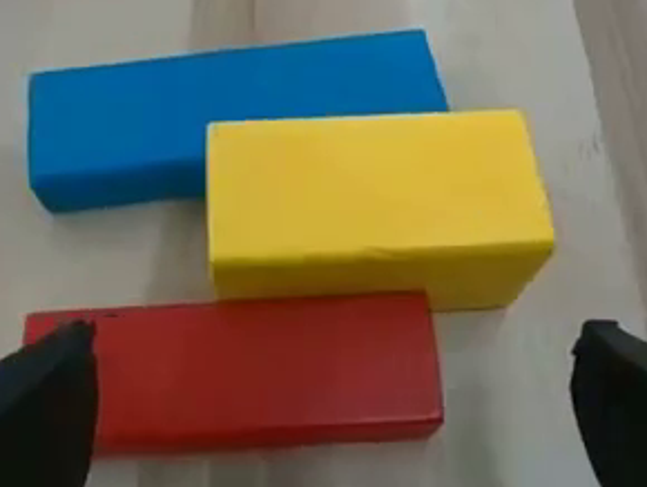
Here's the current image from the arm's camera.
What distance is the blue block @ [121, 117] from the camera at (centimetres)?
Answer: Close to 15.4 centimetres.
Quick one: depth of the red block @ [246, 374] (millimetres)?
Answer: About 130 millimetres from the camera.
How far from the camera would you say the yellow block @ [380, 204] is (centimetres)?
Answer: Somewhere near 12.8 centimetres.
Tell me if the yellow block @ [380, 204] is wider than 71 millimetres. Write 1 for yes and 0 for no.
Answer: 0
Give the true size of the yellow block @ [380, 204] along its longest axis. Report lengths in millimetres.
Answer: About 60 millimetres.
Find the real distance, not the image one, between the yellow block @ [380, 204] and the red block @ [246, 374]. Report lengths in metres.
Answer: That's roughly 0.039 metres.
